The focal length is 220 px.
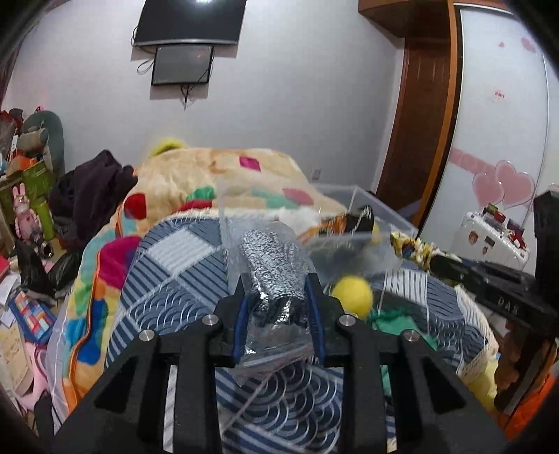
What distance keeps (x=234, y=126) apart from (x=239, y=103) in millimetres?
174

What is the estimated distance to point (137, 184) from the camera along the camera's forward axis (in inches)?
22.69

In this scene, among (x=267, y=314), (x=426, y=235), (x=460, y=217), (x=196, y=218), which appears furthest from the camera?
(x=426, y=235)

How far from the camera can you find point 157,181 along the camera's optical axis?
60.4 cm

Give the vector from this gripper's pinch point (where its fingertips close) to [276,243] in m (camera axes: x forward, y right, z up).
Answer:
(-0.003, -0.002, 0.024)

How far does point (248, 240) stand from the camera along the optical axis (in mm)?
127

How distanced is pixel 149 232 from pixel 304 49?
1733 mm

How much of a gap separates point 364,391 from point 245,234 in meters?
0.108

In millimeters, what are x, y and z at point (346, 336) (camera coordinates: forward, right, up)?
(69, 24, -40)

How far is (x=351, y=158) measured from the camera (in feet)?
6.567

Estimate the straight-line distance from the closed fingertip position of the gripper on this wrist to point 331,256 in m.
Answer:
0.108

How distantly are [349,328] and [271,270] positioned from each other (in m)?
0.052

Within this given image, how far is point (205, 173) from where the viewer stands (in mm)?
687

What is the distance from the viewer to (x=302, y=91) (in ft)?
4.774

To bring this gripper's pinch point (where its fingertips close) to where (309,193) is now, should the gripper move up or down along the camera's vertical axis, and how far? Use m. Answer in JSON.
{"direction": "up", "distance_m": 0.091}

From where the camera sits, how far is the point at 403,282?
26.8cm

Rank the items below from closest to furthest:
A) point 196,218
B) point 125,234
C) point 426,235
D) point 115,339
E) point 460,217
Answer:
point 115,339, point 196,218, point 125,234, point 460,217, point 426,235

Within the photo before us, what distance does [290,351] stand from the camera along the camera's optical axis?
0.299ft

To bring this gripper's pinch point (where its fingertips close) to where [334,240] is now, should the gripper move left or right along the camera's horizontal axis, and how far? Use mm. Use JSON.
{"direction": "right", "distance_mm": 55}

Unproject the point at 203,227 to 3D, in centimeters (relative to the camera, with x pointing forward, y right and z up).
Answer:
(32.0, -11.8, -0.2)

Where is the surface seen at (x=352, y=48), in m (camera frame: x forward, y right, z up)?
(1.357, 0.653, 1.599)

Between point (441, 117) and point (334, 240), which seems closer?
point (334, 240)

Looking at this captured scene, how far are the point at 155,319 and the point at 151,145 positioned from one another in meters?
1.455

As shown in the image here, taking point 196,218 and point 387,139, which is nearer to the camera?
point 196,218

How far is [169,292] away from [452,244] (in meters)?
0.978

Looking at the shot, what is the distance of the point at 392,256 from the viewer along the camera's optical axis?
268 mm

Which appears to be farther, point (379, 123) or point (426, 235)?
point (379, 123)
